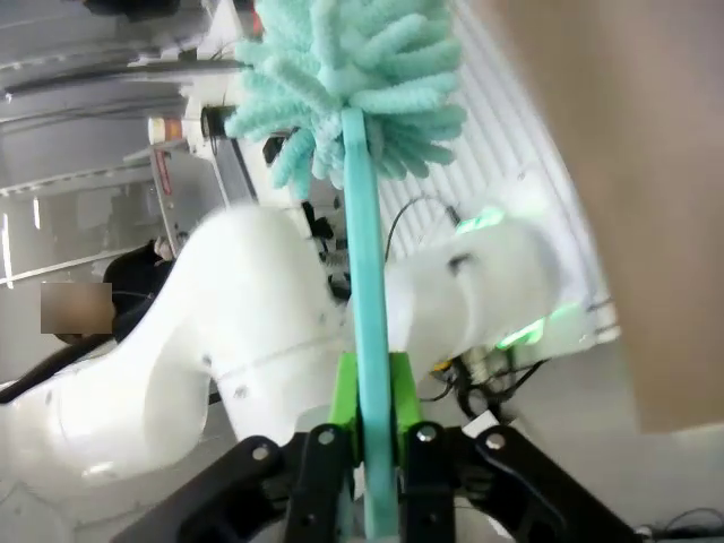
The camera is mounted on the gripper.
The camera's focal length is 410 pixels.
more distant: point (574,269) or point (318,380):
point (574,269)
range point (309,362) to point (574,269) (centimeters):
34.3
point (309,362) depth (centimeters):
27.8
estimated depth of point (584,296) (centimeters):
44.0
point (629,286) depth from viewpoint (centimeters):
27.5
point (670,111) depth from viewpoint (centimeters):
21.4
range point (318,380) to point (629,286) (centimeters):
25.2
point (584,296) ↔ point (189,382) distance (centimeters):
43.3
